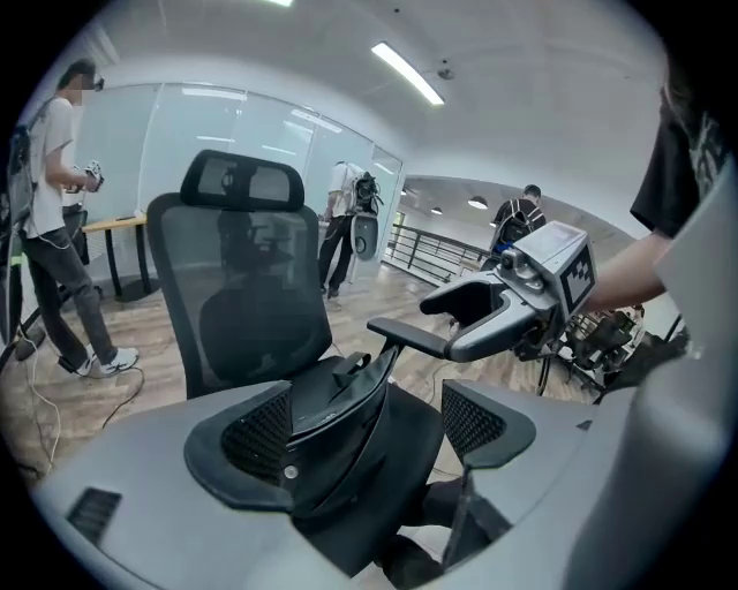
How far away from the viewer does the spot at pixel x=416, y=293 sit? 111.5 inches.
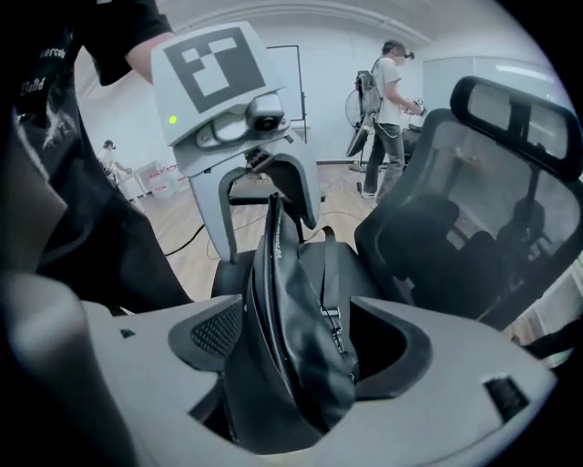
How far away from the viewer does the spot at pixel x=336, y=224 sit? 47.7 inches.
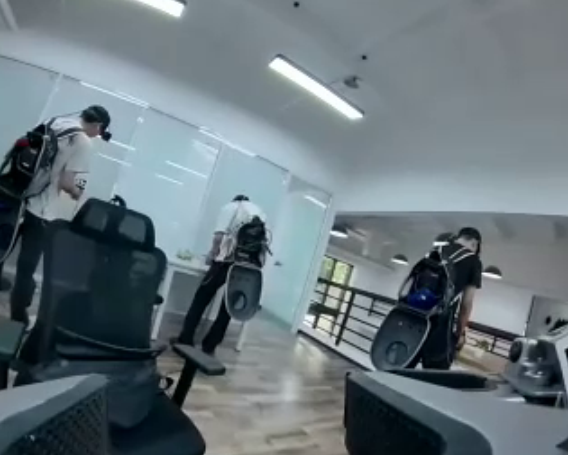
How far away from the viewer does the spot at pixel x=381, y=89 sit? 147.7 inches.
